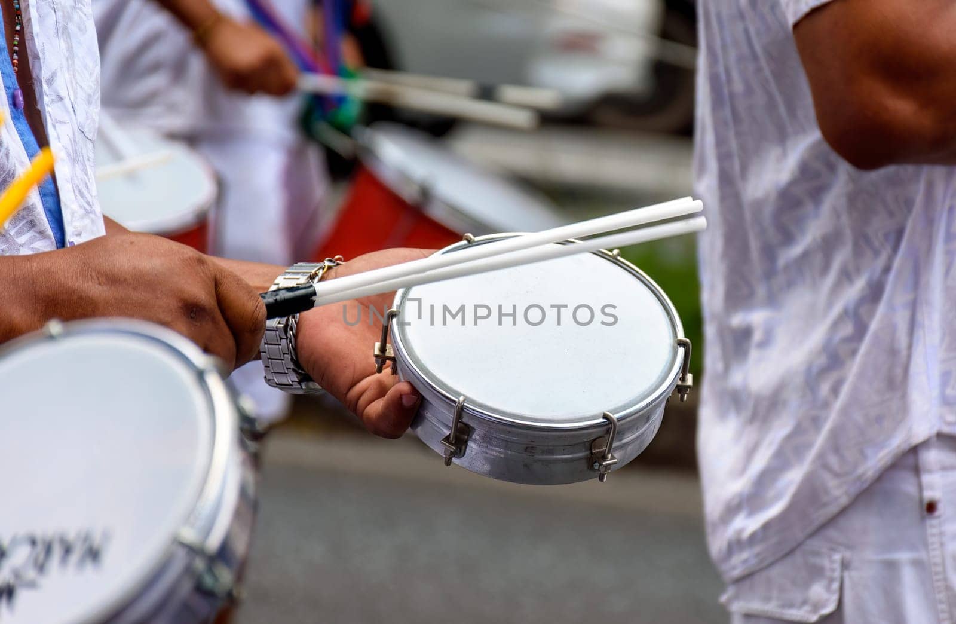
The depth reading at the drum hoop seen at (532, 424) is 777 mm.
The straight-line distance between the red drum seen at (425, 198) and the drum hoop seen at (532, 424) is 781 mm.
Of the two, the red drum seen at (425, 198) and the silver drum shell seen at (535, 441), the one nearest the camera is the silver drum shell.
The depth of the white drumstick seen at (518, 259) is 820 mm.
